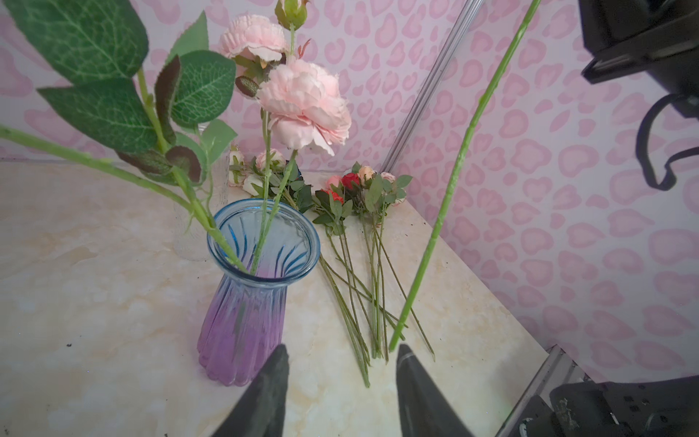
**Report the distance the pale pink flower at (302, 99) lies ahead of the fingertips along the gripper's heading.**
Estimated 13.3 centimetres.

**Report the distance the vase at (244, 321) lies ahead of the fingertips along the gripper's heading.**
Estimated 12.2 centimetres.

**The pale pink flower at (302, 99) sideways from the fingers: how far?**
Probably 2.5 centimetres to the left.

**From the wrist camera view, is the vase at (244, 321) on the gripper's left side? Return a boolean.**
true

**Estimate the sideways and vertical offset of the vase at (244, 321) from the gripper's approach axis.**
It's 9.7 centimetres to the left and 11.5 centimetres down in the gripper's frame.

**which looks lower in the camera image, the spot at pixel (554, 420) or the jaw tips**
The spot at pixel (554, 420) is lower in the camera image.

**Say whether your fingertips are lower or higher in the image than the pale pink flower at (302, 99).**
In the image, the fingertips appear lower than the pale pink flower at (302, 99).

